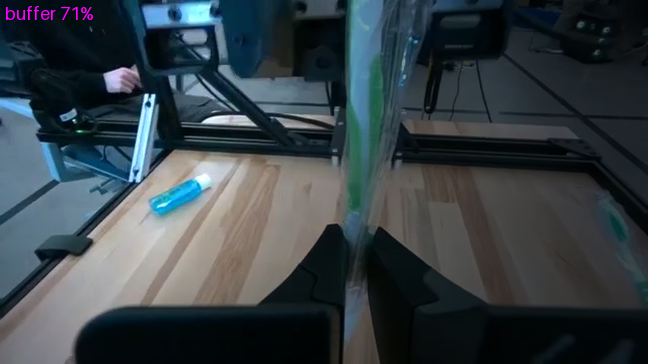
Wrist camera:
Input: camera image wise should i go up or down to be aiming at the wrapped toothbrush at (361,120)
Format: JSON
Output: {"value": "up"}
